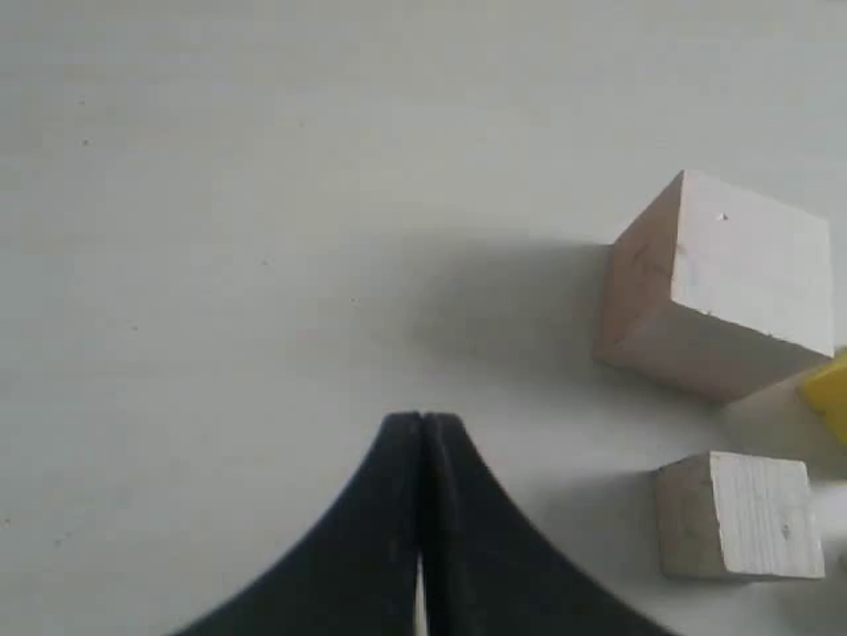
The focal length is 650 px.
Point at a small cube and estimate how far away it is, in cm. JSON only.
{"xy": [736, 520], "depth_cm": 28.5}
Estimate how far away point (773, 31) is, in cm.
52.4
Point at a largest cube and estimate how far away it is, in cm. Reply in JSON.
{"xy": [719, 301], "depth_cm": 29.8}
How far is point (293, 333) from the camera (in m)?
0.34
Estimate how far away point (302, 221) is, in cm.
36.5
